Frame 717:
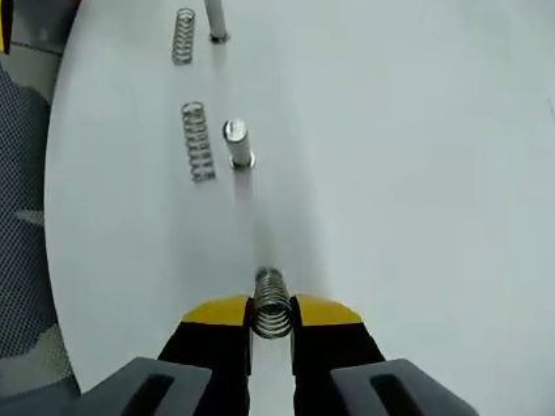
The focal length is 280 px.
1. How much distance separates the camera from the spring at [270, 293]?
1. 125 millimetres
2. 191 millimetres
1.
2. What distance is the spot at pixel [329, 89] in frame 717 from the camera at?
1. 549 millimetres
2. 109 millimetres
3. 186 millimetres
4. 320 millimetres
3.
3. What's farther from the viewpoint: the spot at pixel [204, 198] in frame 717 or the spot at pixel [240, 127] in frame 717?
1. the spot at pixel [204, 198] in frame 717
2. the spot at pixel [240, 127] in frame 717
1.
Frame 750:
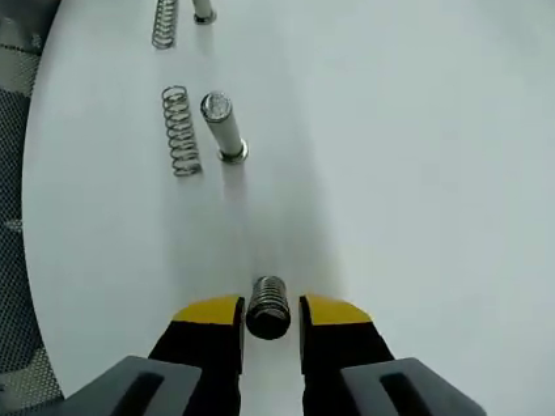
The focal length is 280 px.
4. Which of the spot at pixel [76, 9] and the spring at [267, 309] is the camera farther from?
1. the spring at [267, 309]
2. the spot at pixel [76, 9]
2.
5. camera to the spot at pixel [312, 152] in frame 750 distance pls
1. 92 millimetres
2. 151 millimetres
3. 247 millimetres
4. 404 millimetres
2.
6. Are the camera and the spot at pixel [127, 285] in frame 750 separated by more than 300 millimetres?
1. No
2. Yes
1.
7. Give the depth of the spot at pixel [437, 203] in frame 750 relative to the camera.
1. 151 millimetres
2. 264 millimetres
1.
